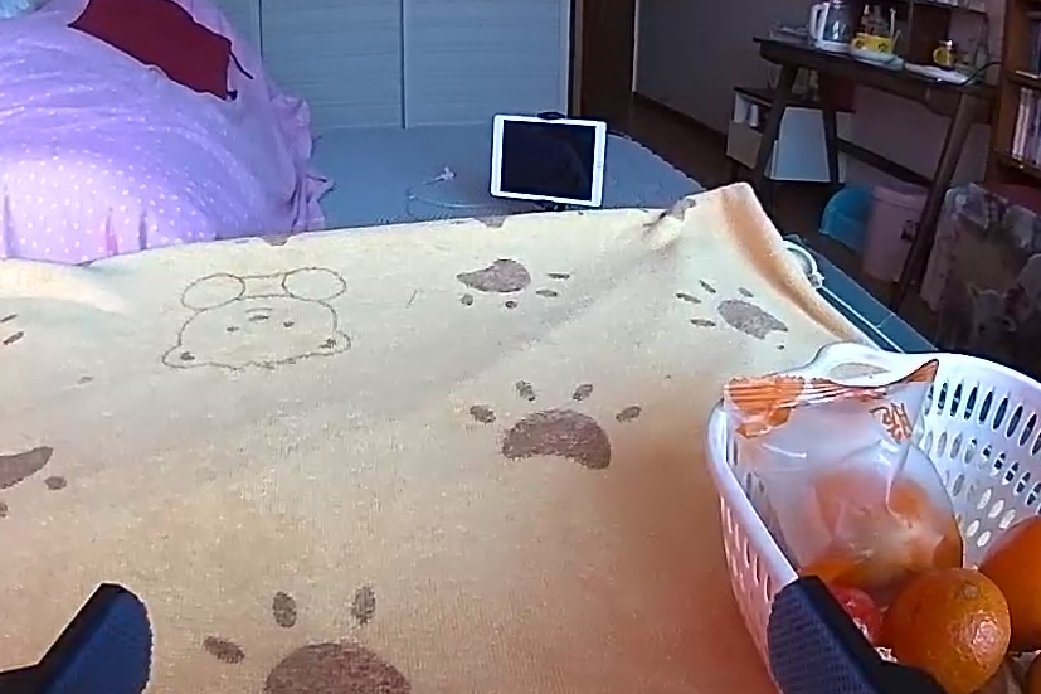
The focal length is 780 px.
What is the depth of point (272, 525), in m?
0.278
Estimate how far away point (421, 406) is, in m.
0.346
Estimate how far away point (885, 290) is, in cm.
230.8
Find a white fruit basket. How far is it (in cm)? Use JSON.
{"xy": [1015, 452], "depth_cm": 24.5}
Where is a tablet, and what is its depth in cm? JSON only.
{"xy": [553, 158], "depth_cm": 148.3}
